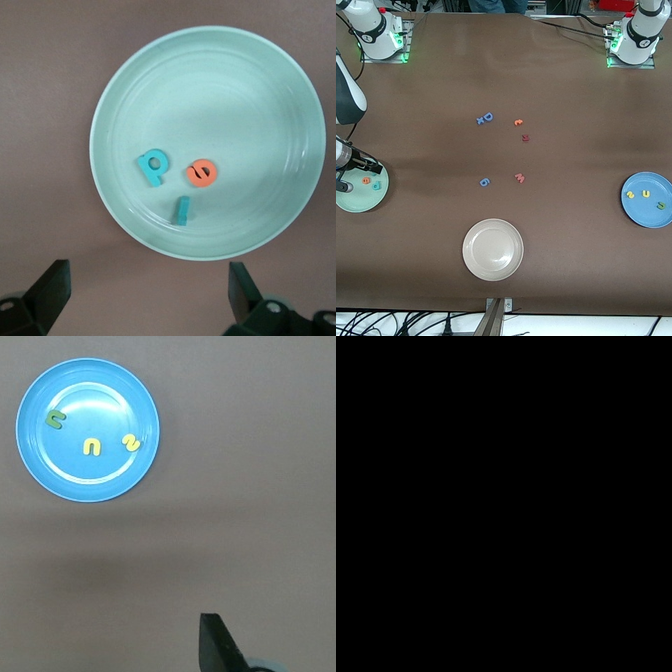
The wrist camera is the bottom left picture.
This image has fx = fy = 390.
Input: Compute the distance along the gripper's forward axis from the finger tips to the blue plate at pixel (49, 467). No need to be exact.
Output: The gripper's remaining advance to be level with the blue plate at pixel (49, 467) is 390 mm.
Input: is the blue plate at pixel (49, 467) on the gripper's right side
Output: Nope
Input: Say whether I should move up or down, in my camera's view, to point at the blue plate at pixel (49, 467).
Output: To be aimed dead at the blue plate at pixel (49, 467), I should move in my camera view up.
